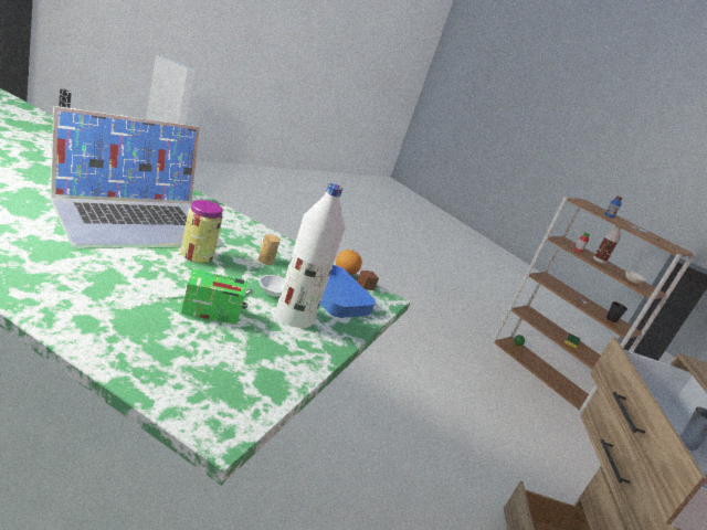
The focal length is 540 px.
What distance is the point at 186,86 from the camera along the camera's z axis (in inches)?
106.81

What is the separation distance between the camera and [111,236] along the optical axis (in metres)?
1.225

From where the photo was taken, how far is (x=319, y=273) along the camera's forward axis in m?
1.103

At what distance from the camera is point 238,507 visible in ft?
5.526

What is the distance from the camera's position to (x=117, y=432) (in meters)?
1.794

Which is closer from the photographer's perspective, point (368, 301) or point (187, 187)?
point (368, 301)

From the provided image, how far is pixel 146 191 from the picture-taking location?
143.6 centimetres

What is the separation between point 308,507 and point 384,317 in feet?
2.736

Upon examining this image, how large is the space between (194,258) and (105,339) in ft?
1.163

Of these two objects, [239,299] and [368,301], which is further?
[368,301]

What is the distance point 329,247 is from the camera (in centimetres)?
108.1

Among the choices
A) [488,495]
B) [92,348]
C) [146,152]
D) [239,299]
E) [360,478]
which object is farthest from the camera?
[488,495]

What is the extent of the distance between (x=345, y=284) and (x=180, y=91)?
1.823 metres

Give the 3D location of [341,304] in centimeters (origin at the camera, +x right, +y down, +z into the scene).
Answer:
(-2.8, 9.4, 130.0)

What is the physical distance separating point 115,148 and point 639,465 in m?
1.543

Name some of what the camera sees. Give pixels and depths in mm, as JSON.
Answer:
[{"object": "bowl", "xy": [272, 285], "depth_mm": 1272}, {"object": "box", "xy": [213, 296], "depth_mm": 1059}, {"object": "laptop", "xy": [122, 179], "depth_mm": 1388}, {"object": "jar", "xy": [201, 231], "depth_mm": 1224}]

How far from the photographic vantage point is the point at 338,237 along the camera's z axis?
1.083 meters

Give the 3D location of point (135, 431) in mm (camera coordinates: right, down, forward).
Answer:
(-735, 560, 1821)
